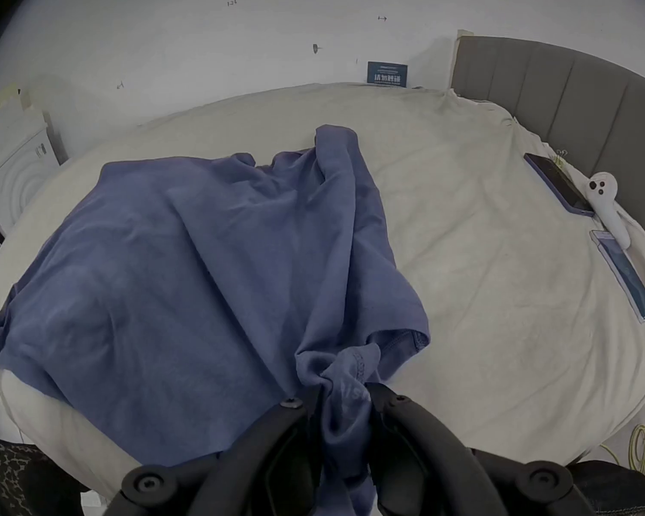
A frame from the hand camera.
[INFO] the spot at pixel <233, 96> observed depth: 90.9 centimetres.
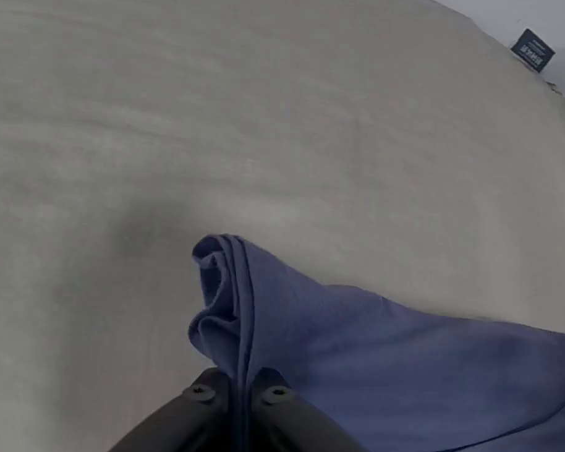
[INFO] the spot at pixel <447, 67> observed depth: 54.3 centimetres.
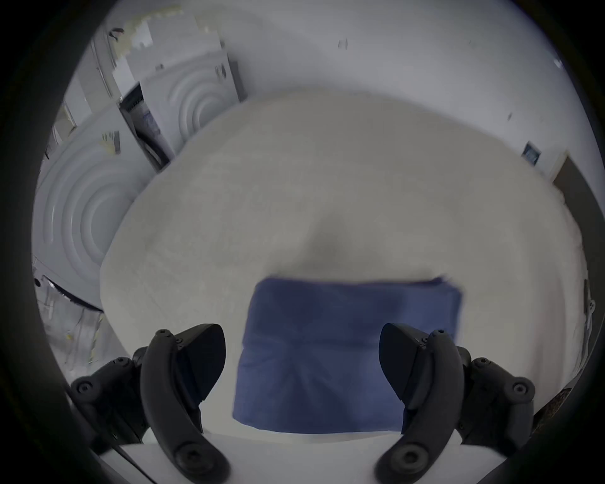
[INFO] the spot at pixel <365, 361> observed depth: 15.7 centimetres.
